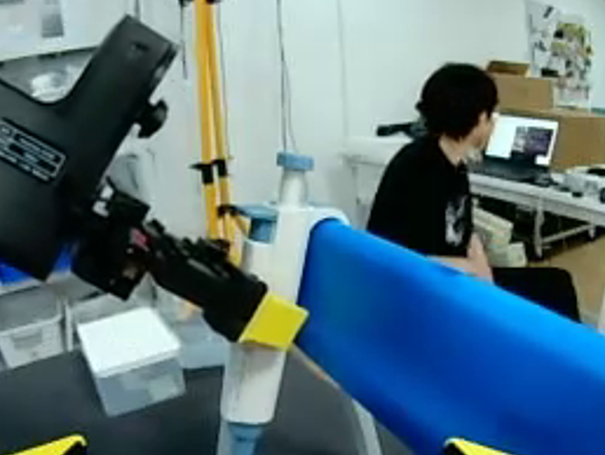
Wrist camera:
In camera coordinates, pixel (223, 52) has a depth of 2.4 m.
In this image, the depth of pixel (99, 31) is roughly 1.6 m.
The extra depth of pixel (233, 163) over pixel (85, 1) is 1.0 m.
